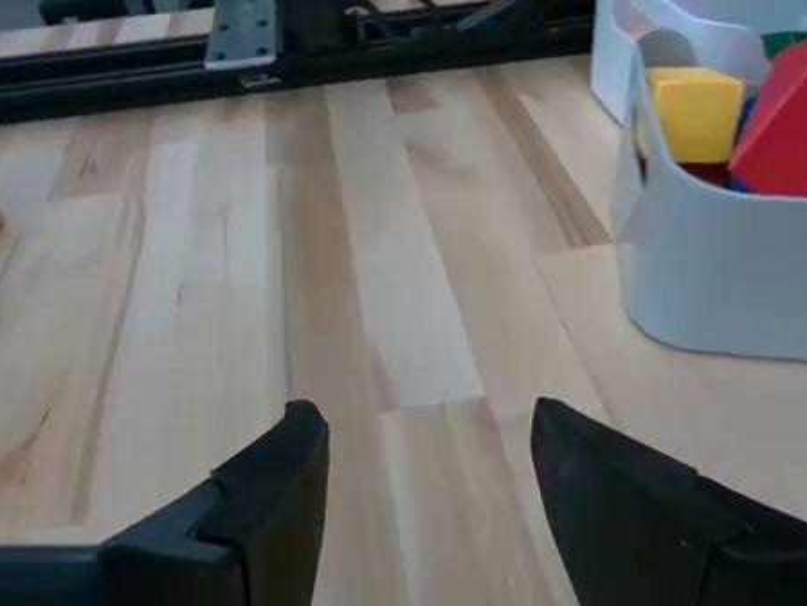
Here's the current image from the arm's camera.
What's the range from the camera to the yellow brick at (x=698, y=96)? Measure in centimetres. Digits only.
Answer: 22.5
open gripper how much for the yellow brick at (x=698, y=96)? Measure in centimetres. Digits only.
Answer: 2.8
